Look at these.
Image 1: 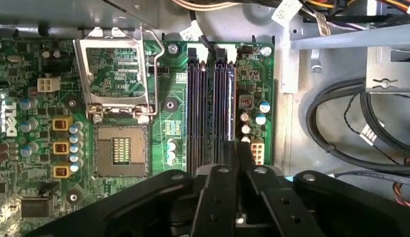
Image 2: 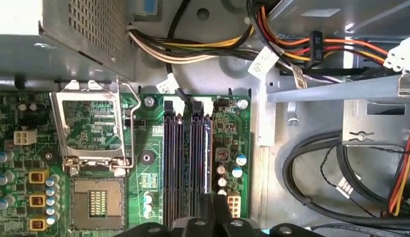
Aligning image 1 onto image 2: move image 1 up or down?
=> down
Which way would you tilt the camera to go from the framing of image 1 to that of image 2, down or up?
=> up
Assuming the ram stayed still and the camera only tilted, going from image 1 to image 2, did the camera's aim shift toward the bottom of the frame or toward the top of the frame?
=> toward the top of the frame
